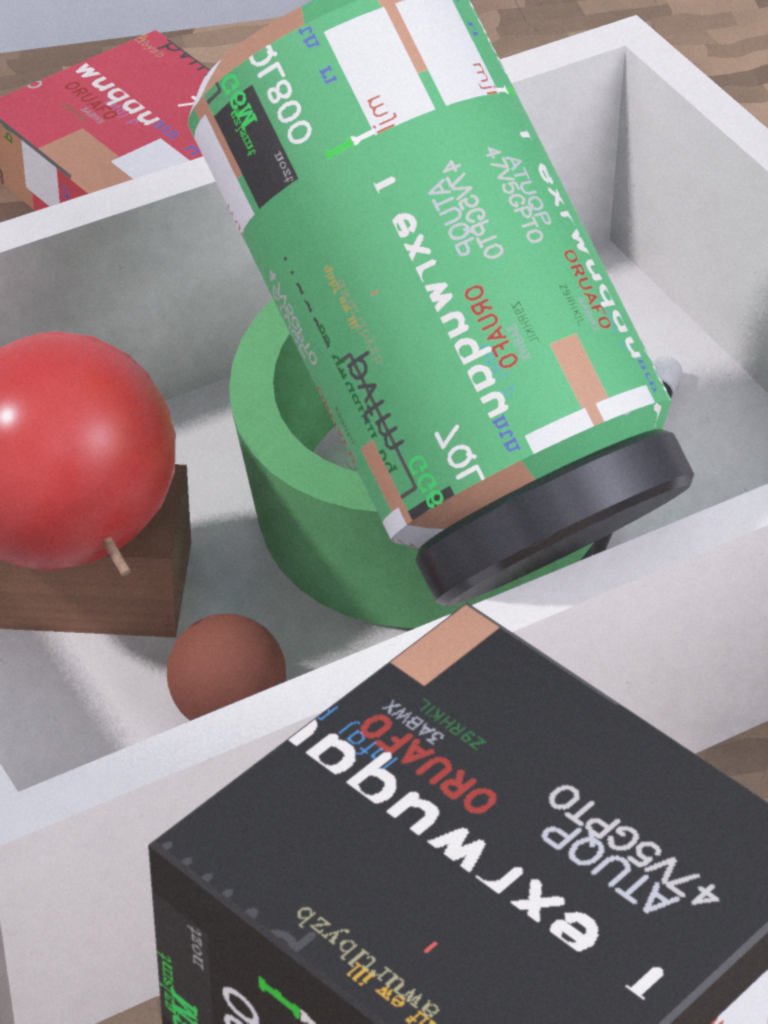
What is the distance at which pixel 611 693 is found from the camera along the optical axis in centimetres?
67.0

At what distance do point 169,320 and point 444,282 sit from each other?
173 mm

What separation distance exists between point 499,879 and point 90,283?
39.5 cm

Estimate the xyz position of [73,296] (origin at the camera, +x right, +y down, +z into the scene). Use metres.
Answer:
(-0.086, -0.060, 0.758)

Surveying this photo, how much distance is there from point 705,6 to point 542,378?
1.230ft

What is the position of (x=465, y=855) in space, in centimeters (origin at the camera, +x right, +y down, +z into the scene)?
(1.2, 5.0, 39.7)

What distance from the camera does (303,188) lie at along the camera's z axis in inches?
25.02

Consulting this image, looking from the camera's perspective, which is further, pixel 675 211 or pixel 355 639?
pixel 675 211

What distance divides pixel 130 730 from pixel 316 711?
0.106 metres

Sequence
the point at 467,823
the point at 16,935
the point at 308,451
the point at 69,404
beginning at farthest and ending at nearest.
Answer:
the point at 308,451 → the point at 69,404 → the point at 16,935 → the point at 467,823

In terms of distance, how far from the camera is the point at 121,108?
34.13 inches

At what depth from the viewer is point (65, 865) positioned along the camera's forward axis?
0.601m

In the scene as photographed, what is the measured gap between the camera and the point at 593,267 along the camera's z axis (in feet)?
2.119

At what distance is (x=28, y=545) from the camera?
0.677 m

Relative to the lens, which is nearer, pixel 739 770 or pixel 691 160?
pixel 739 770

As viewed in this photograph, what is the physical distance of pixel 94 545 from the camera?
68.4 cm

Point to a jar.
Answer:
(438, 287)

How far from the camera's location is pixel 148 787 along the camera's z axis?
0.600m
